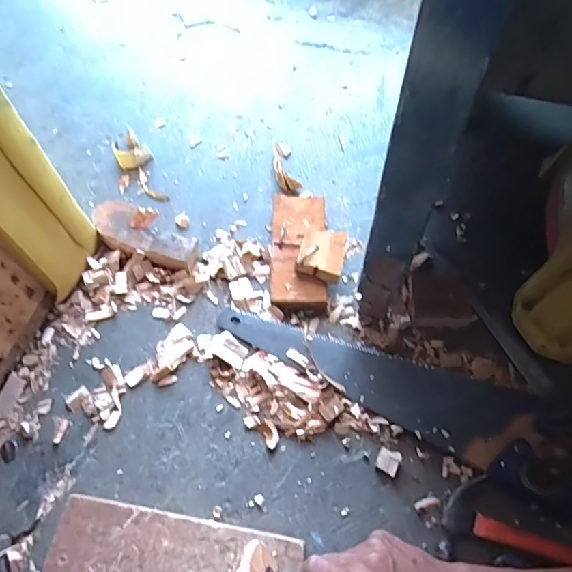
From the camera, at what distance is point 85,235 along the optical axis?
2.135 feet

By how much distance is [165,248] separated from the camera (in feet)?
2.146

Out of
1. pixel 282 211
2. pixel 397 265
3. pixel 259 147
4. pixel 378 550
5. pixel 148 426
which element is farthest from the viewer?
pixel 259 147

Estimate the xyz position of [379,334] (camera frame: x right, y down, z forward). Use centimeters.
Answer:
(12.7, 6.6, 62.4)

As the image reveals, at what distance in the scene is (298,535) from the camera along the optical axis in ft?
1.714

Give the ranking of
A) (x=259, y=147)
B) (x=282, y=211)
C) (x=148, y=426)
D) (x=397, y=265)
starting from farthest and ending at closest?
(x=259, y=147)
(x=282, y=211)
(x=148, y=426)
(x=397, y=265)

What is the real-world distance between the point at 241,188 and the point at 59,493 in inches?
19.34

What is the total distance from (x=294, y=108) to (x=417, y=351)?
480 mm

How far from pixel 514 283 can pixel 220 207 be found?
0.447 metres

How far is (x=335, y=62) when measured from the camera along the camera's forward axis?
0.861 metres

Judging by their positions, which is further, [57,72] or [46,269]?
[57,72]

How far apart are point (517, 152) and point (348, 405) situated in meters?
0.494

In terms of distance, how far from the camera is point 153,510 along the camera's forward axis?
20.40 inches

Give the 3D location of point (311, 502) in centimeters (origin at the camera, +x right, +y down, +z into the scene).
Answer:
(3.0, 25.4, 53.9)

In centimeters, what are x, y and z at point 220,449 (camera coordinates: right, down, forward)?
(-8.1, 20.2, 56.7)

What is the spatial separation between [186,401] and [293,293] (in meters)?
0.199

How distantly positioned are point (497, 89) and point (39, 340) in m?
0.793

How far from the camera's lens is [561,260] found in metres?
0.544

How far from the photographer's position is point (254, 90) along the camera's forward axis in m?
0.834

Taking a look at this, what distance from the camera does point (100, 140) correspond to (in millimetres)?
798

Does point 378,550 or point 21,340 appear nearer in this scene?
point 378,550

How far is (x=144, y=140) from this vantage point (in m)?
0.795

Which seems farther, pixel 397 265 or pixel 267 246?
pixel 267 246
